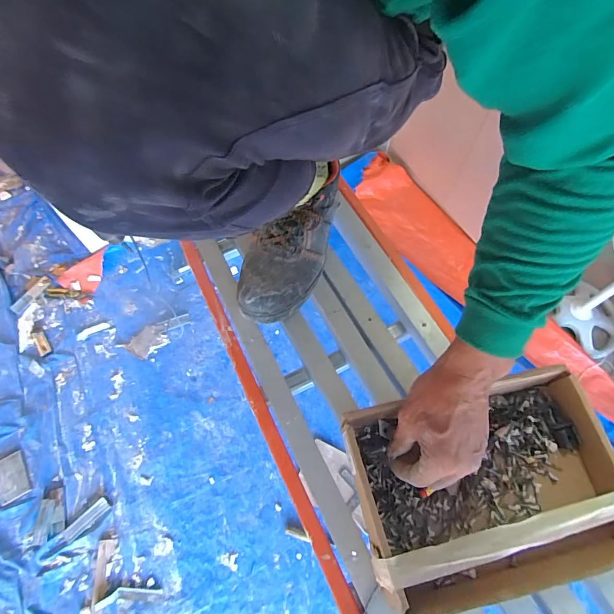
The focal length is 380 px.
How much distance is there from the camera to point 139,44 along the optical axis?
0.528 ft

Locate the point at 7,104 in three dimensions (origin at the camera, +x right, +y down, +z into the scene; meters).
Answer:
(-0.132, -0.089, 0.163)

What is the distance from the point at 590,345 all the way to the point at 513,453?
5.190 ft

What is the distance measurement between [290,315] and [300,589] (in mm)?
1236

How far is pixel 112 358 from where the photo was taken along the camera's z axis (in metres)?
1.701

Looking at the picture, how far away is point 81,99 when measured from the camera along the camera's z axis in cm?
16.2

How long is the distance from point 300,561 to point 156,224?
1.473 metres

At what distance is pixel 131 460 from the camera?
1514 millimetres

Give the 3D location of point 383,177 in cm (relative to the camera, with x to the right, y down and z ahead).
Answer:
(42.2, -72.4, 212.8)

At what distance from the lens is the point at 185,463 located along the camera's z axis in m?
1.501

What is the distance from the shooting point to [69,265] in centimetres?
188.6

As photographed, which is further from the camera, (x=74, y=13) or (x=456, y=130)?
(x=456, y=130)

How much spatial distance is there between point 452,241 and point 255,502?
1.596m

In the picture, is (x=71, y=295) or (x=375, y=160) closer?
(x=71, y=295)

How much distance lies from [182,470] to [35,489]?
581 millimetres

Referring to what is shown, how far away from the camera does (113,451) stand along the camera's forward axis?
152.9cm

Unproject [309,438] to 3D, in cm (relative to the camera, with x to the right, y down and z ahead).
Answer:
(0.2, 16.9, 48.3)

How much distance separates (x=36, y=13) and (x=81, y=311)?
1.950 metres

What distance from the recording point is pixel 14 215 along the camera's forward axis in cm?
206.3

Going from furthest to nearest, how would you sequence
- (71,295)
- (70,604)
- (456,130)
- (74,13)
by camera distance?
(71,295) > (456,130) > (70,604) > (74,13)

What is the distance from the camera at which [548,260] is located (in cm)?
30.5

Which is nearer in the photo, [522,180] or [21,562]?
[522,180]

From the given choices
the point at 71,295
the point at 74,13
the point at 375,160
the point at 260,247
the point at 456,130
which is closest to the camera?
the point at 74,13
